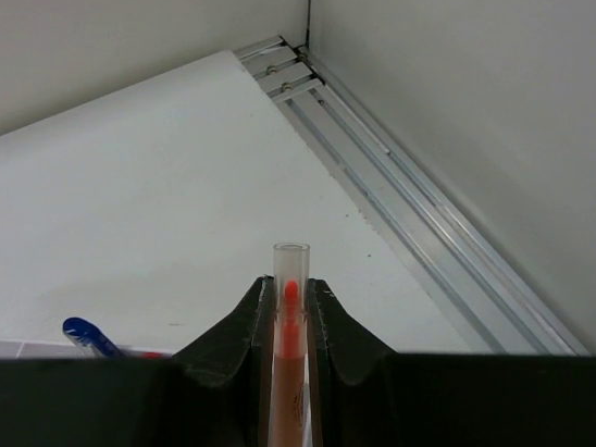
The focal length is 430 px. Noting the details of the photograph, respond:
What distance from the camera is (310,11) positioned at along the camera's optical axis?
0.480 metres

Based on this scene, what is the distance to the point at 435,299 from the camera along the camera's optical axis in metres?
0.351

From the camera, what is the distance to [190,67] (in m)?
0.435

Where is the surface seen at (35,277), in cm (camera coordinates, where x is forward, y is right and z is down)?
(32.0, -20.1, 4.1)

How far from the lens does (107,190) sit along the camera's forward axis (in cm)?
36.0

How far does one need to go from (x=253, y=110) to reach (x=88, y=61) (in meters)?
0.154

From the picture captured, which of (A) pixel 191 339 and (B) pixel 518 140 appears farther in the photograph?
(B) pixel 518 140

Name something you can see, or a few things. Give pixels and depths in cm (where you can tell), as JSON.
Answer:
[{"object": "blue pen", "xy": [87, 334], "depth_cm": 17.0}, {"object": "clear cap", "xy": [290, 345]}]

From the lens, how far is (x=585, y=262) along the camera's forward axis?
33.9cm

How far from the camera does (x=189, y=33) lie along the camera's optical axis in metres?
0.419

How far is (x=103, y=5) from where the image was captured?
1.144ft

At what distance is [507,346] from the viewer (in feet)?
1.111

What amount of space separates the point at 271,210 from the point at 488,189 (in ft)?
0.648

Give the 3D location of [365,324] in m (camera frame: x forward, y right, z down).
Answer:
(0.321, 0.051, 0.076)

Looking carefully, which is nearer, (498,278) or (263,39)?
(498,278)

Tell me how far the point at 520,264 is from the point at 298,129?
243 mm

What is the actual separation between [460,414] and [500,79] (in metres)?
0.349

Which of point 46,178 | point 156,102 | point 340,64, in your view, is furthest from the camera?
point 340,64
